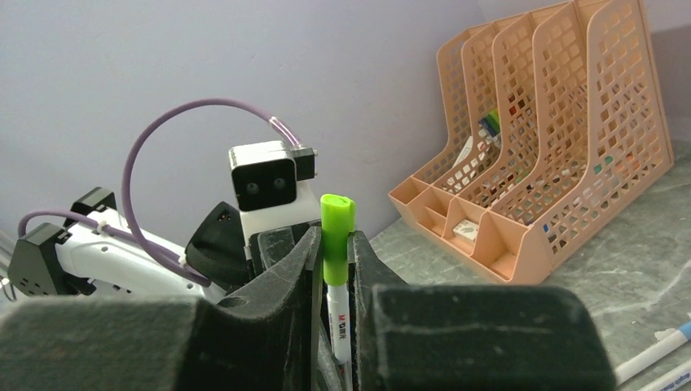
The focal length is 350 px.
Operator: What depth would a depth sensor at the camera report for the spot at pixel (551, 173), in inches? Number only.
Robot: 21.7
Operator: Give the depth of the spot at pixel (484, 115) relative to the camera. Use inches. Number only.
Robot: 26.5
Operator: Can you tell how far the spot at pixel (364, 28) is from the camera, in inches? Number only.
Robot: 27.5
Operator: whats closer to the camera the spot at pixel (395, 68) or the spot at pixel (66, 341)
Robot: spot at pixel (66, 341)
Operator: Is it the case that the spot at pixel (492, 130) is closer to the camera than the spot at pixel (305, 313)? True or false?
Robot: False.
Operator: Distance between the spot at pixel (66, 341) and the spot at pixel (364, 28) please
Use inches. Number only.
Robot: 29.5
